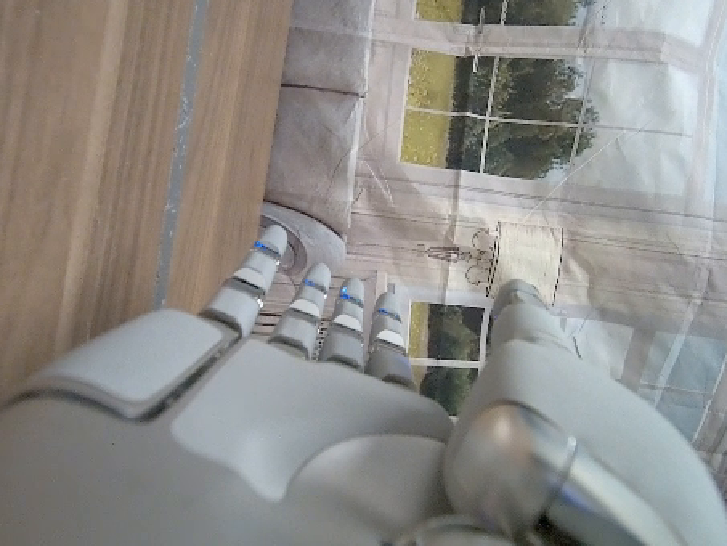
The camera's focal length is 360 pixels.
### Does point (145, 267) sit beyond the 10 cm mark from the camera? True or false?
true

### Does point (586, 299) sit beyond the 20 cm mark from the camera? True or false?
true

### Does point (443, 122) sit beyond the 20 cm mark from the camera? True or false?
true

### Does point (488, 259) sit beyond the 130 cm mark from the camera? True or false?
false

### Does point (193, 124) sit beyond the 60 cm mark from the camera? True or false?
false

